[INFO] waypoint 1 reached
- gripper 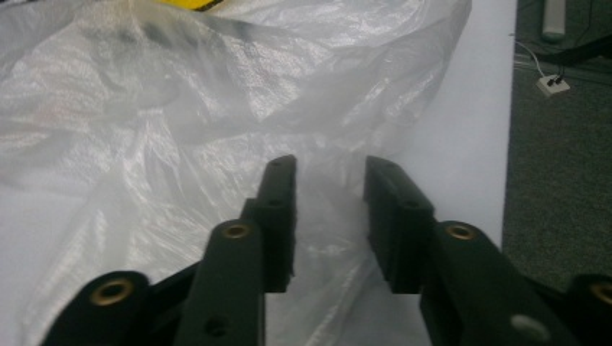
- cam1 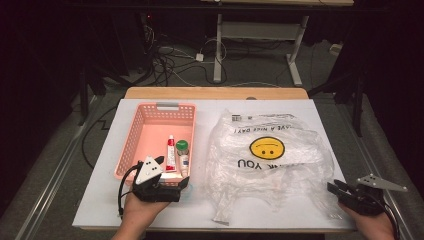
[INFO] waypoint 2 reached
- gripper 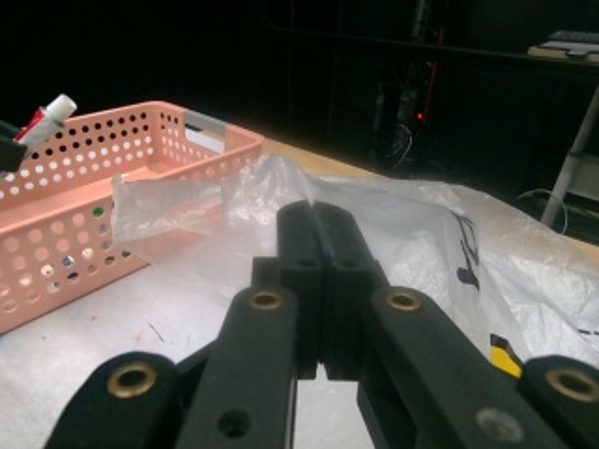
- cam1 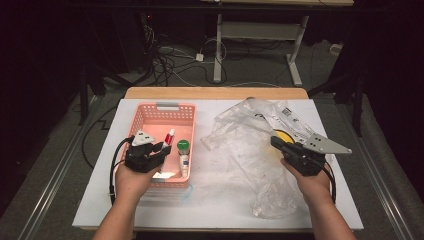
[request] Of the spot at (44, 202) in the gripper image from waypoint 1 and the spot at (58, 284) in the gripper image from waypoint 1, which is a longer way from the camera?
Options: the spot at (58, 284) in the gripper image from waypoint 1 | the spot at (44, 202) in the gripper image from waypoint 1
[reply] the spot at (44, 202) in the gripper image from waypoint 1
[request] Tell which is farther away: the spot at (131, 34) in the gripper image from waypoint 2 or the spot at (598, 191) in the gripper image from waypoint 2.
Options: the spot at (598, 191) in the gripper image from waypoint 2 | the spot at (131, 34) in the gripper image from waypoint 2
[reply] the spot at (598, 191) in the gripper image from waypoint 2
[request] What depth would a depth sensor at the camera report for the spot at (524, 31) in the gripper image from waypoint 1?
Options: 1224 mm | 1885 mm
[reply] 1224 mm
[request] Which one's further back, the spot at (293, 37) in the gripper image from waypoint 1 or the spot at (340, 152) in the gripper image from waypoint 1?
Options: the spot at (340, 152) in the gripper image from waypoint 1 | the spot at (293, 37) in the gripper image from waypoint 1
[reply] the spot at (293, 37) in the gripper image from waypoint 1
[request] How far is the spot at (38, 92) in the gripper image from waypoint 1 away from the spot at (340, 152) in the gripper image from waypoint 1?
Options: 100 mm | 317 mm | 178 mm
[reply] 178 mm
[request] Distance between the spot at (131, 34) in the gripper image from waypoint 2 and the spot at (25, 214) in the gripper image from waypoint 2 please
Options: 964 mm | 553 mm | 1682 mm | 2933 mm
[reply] 964 mm
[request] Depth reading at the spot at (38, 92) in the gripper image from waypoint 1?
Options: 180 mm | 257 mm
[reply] 180 mm
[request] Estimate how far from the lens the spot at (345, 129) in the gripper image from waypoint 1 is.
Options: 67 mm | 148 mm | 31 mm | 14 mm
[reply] 148 mm
